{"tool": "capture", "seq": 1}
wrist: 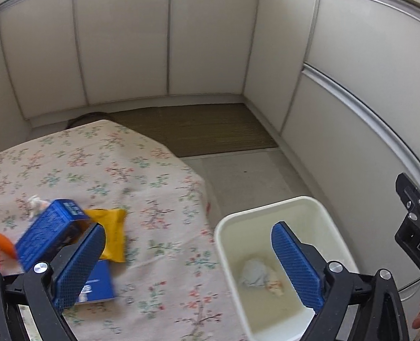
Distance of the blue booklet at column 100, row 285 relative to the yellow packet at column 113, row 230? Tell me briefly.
Roughly 7.9 centimeters in a straight line.

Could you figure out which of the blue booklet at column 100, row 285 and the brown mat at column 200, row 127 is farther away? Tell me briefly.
Looks like the brown mat.

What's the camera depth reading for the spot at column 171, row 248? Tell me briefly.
About 26.6 centimeters from the camera.

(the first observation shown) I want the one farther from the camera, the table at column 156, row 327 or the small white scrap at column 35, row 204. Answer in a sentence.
That would be the small white scrap.

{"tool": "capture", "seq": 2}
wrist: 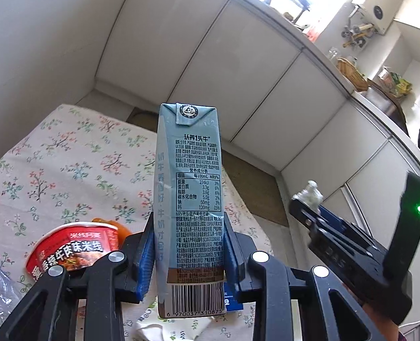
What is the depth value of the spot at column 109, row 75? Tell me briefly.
Close to 83.9 centimeters.

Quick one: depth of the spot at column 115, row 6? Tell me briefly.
Approximately 56.4 centimeters.

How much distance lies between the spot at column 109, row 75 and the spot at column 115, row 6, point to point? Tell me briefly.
Straight line: 36.0 centimeters.

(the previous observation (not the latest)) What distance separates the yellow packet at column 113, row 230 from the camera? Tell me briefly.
24.6 centimeters or so.

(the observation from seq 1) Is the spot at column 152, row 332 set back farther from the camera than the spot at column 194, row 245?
no

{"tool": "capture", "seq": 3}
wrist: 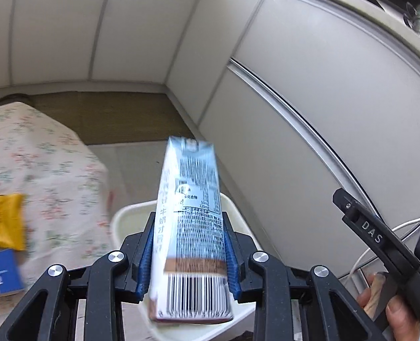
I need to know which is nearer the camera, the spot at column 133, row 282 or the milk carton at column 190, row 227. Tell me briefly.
The spot at column 133, row 282, it seems.

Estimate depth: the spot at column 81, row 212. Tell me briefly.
Around 24.3 centimeters.

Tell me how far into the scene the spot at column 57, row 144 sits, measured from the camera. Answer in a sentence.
It's 33.8 centimeters away.

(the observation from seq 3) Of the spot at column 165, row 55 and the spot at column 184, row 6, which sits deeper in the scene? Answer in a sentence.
The spot at column 165, row 55 sits farther back.

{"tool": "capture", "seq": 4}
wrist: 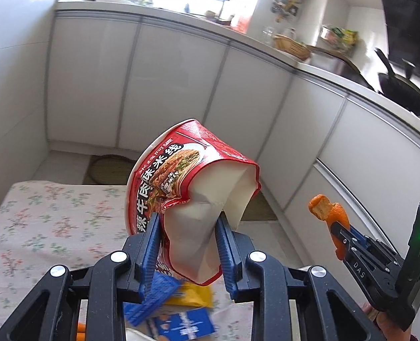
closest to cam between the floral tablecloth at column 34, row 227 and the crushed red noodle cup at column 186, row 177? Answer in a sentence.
That's the crushed red noodle cup.

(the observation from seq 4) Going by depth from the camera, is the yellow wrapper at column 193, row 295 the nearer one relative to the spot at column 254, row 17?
yes

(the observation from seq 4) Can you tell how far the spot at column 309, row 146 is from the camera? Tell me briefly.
Looks like 85.2 centimeters.

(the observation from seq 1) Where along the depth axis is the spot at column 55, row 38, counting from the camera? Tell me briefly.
Approximately 53.4 centimeters.

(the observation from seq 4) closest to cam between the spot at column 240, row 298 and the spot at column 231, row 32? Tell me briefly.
The spot at column 240, row 298, I think.

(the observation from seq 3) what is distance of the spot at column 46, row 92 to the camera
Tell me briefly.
Roughly 68.0 centimeters.

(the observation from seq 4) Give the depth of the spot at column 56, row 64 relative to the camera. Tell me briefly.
61.7 centimeters from the camera.

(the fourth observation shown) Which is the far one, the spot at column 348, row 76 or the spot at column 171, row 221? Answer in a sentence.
That would be the spot at column 348, row 76.

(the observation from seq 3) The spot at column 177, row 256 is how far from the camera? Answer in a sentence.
It's 8.4 centimeters away.

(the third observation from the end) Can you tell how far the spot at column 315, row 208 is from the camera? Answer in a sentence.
It's 20.3 centimeters away.

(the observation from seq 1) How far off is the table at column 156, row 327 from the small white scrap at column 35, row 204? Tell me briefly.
Looks like 26.2 centimeters.

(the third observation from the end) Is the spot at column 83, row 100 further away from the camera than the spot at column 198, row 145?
yes

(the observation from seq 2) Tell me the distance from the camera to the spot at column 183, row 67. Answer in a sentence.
The depth is 83.8 centimeters.

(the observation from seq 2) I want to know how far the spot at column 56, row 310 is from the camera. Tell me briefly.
Close to 3.9 centimeters.

